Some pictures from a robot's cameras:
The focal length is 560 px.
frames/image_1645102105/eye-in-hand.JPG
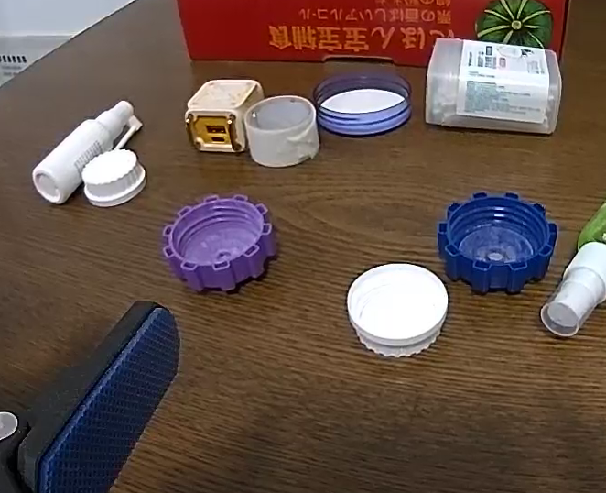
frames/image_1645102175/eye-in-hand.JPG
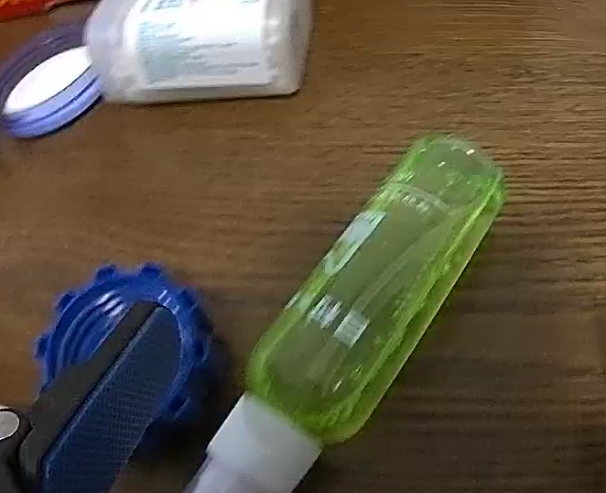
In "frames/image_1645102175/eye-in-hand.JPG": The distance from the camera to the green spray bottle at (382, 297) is 130 mm.
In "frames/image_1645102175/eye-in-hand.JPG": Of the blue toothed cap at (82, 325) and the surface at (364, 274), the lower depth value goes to the surface at (364, 274).
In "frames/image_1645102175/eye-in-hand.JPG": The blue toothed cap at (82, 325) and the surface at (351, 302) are 83 mm apart.
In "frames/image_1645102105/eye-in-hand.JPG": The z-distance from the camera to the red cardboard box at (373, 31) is 410 mm.
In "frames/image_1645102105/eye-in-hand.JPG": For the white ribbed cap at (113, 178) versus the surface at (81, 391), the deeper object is the white ribbed cap at (113, 178).
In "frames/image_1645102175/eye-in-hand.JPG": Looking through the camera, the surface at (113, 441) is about 90 mm away.
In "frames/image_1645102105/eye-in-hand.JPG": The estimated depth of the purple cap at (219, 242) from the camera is 277 mm.
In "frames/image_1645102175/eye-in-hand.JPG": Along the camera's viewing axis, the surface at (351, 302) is 129 mm out.
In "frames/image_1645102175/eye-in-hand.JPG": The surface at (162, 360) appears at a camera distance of 110 mm.
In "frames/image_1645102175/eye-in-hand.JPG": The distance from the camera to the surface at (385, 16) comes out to 239 mm.
